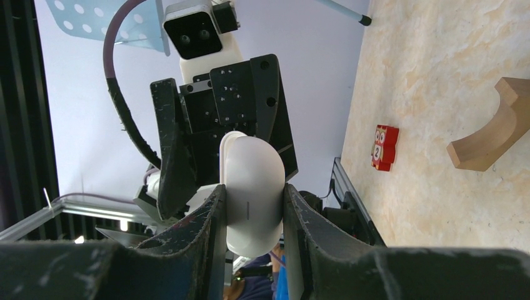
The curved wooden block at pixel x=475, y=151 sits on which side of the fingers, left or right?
right
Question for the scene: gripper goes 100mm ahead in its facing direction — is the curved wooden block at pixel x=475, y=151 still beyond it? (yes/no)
no
